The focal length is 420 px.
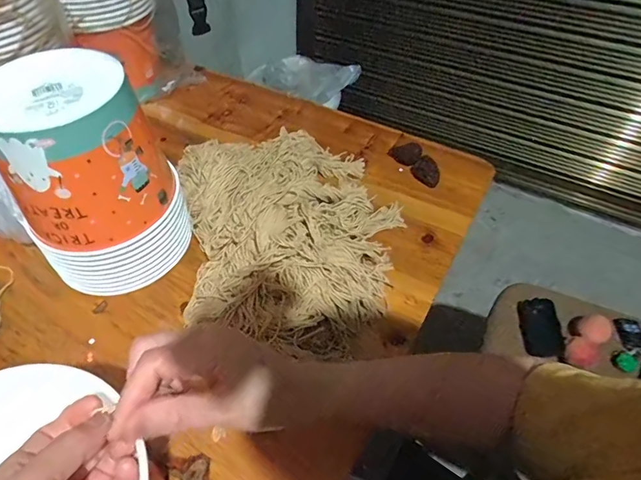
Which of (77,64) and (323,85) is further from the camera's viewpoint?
(323,85)

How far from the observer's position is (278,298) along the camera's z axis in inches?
15.92

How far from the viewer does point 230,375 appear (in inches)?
9.58

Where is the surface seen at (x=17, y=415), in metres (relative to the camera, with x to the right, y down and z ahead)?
(-0.188, 0.109, 0.246)

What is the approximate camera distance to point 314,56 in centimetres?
164.3

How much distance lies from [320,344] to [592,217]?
1308 mm

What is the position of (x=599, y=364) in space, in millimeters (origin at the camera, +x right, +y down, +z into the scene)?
(443, 199, 705)

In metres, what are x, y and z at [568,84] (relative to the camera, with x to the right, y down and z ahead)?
(0.171, -0.109, 0.306)

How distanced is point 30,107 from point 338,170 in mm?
367

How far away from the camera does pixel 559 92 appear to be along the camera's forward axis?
32.4 cm

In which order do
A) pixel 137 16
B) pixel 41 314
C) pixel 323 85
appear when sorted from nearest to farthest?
pixel 41 314, pixel 137 16, pixel 323 85

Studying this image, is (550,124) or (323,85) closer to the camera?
(550,124)

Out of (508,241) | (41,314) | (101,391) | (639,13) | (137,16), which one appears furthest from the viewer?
(508,241)

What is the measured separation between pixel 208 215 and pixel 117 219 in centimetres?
11.0

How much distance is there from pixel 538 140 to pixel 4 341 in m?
0.57

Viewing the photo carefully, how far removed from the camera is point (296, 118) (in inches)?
26.83

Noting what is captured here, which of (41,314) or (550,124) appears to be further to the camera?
(41,314)

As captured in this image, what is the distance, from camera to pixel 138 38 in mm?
622

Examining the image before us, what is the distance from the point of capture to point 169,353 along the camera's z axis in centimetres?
24.2

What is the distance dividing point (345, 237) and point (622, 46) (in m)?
0.29

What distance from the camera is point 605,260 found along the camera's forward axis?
1390 mm

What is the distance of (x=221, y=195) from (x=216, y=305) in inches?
5.22

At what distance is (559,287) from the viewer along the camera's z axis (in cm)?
152.9
